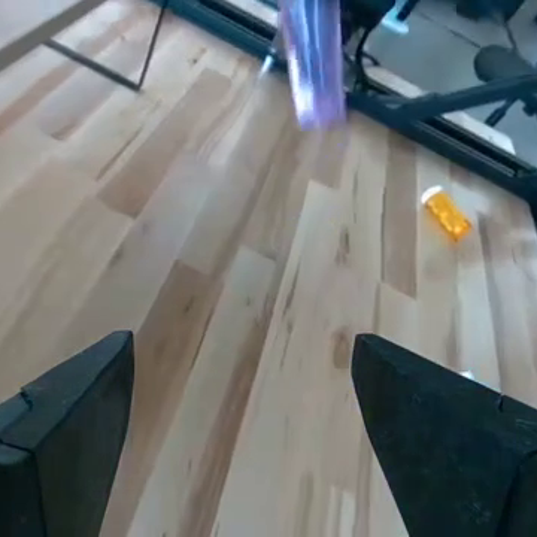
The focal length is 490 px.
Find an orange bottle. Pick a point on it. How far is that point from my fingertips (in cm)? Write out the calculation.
Where the fingertips would meet: at (253, 357), depth ≈ 11.0 cm
Orange bottle: at (436, 200), depth ≈ 55.7 cm
Ahead = object depth - fingertip depth = 55.7 - 11.0 = 44.7 cm
Right of the fingertips ≈ 25.3 cm
Down from the fingertips ≈ -10.2 cm
Straight-line distance = sqrt(ahead^2 + right^2 + down^2) = sqrt(44.7^2 + 25.3^2 + (-10.2)^2) = 52.4 cm
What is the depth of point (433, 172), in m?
0.628
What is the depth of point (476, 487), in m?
0.068
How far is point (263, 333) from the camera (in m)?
0.369
